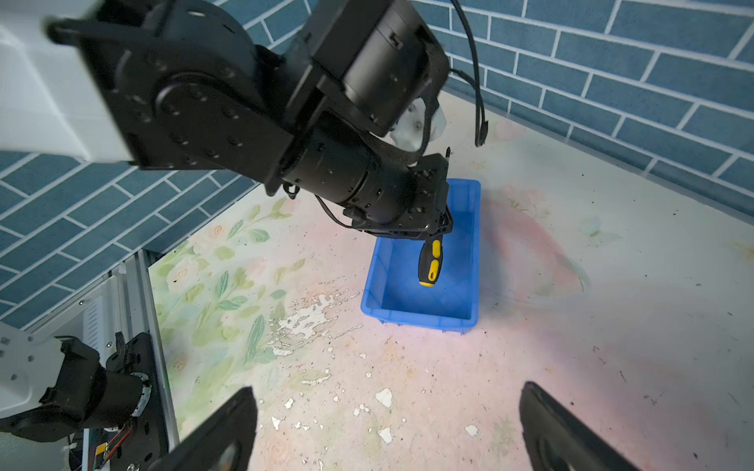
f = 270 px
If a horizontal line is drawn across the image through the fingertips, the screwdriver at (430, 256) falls above it.
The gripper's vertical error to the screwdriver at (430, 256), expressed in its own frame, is 77 mm down.
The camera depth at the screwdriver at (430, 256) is 333 mm.
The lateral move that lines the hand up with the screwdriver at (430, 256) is 66 mm to the right.
